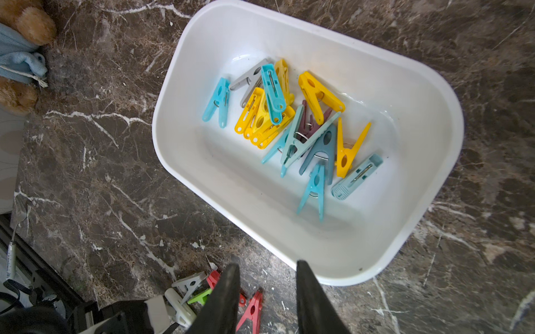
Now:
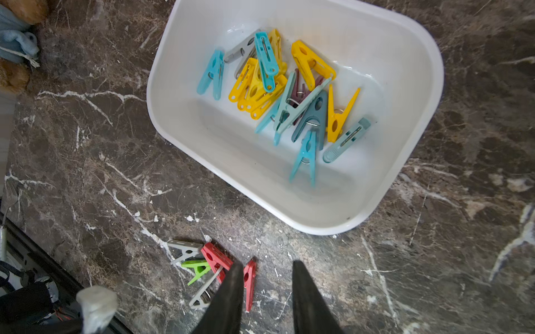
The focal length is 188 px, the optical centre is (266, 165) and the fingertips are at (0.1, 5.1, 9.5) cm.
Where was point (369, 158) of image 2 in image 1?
[383, 196]
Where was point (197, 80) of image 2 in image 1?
[202, 107]
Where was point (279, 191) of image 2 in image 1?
[285, 224]
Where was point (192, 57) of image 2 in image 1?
[197, 86]
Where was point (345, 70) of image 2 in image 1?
[355, 103]
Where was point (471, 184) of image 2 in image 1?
[490, 227]
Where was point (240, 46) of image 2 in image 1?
[246, 75]
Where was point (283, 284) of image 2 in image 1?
[290, 318]
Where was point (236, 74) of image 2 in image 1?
[243, 103]
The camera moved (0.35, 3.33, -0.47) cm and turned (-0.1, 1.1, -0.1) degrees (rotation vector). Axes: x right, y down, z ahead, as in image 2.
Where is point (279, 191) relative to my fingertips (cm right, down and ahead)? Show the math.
In image 1: (285, 224)
Lens distortion: small, but non-square pixels can throw off triangulation
Estimated depth ≈ 19.8 cm
Right of the camera = (x − centre x) × depth / focal length = (279 − 266) × 19.8 / 188 = 1.4 cm
Down from the camera = (y − centre y) × depth / focal length = (191 − 165) × 19.8 / 188 = 2.7 cm
Offset = (right, down, depth) − fingertips = (1.4, 2.7, 19.8) − (0.1, 5.1, 9.5) = (1.3, -2.4, 10.3) cm
Would closing now pinch that exact spot? no
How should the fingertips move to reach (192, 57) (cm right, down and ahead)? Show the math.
In image 1: (197, 86)
Lens distortion: small, but non-square pixels can throw off triangulation
Estimated depth ≈ 22.4 cm
Right of the camera ≈ -8.9 cm
Down from the camera ≈ -12.1 cm
Offset = (right, down, depth) − fingertips = (-8.9, -12.1, 22.4) − (0.1, 5.1, 9.5) = (-9.0, -17.2, 12.9) cm
Would closing now pinch that exact spot? no
